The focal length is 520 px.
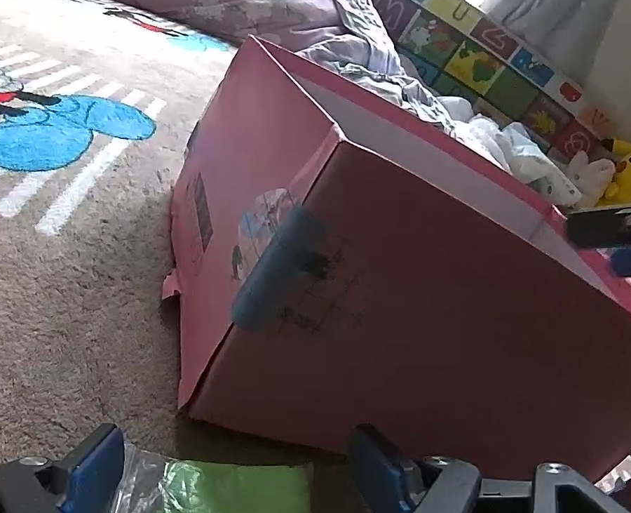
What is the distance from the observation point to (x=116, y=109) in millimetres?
403

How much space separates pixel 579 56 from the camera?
161.2cm

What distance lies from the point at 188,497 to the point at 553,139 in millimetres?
1961

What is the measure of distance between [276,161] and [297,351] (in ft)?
0.200

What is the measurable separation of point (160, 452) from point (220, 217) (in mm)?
93

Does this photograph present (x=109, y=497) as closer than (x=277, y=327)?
Yes

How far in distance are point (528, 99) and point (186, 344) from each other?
1.806 m

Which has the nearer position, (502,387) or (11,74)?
(502,387)

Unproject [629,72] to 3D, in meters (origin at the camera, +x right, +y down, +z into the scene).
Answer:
(1.227, -0.721, 1.667)

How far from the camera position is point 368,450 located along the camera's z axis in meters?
0.117

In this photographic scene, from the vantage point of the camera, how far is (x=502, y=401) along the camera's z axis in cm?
20.3

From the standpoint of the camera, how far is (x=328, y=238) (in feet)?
0.475

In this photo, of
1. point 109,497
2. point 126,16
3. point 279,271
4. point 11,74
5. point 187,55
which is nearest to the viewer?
point 109,497

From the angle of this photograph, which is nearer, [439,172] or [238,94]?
[238,94]

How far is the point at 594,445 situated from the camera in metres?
0.249

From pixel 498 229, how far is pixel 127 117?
334 millimetres

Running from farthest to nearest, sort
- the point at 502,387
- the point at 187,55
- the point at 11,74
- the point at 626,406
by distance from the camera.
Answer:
the point at 187,55, the point at 11,74, the point at 626,406, the point at 502,387

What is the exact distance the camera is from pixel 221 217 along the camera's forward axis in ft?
0.658

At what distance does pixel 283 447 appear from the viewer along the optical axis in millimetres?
191

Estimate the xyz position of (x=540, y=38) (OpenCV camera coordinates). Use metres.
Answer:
(0.783, -0.743, 1.563)

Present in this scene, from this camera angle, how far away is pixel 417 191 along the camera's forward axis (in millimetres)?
142

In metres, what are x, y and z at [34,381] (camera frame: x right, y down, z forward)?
(-0.093, 0.041, 0.154)

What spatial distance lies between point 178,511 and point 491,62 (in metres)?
1.792
